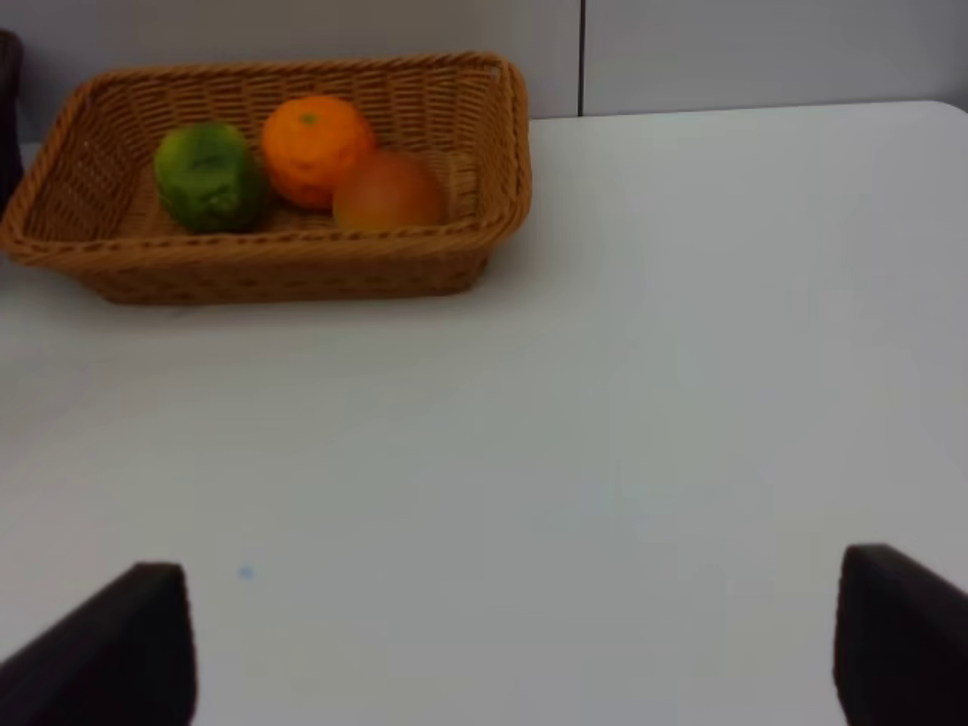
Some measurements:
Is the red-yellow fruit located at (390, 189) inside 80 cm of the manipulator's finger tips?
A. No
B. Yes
B. Yes
